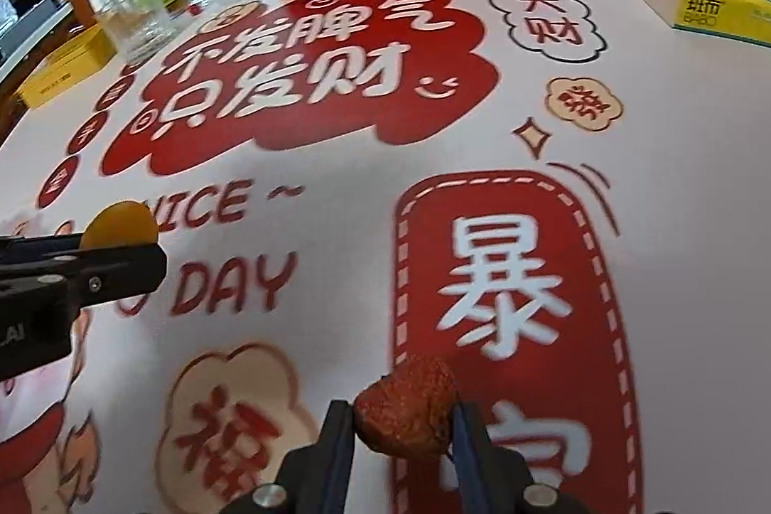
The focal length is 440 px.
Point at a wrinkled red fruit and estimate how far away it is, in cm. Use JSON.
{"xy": [402, 411], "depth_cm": 11.7}
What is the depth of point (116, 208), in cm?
13.8
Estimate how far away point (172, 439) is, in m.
0.168
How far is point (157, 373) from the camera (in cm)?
18.6
